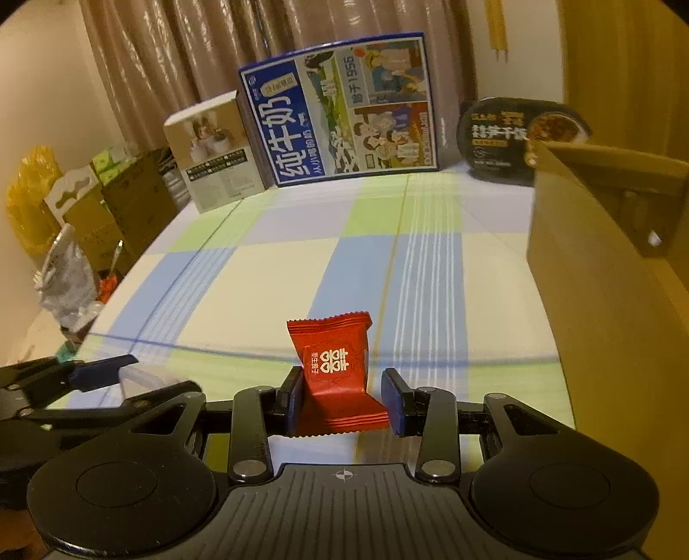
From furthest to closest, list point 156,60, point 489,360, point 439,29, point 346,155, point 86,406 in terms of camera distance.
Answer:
point 156,60
point 439,29
point 346,155
point 86,406
point 489,360

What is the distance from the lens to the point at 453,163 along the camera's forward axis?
0.481 meters

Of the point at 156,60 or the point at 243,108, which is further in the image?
the point at 156,60

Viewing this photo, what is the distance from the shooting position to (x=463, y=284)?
11.51 inches

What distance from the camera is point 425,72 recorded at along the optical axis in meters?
0.354

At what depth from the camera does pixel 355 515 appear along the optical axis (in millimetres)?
46

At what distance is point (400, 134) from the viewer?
43.2cm

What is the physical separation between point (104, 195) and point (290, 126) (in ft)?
2.659

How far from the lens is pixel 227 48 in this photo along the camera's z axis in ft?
3.365

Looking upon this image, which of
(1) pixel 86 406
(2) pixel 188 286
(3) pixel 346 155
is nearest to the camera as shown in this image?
(1) pixel 86 406

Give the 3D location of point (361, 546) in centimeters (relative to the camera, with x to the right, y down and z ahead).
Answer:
(0.3, 3.8, 3.8)

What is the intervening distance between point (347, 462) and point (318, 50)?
484mm

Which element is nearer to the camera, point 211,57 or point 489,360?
point 489,360

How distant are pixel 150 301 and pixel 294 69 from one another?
0.384 m

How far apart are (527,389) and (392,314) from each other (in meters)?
0.134

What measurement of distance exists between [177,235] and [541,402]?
0.556 metres

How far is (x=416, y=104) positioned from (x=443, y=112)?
3.099 feet

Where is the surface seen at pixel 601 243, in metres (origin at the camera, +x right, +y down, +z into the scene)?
(0.143, -0.031, 0.135)

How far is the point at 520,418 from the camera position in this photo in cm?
7.6

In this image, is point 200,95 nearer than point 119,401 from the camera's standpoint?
No

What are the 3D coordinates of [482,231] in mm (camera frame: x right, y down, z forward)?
(159, -76, 341)

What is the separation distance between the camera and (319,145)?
0.467m

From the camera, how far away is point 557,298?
21.6cm
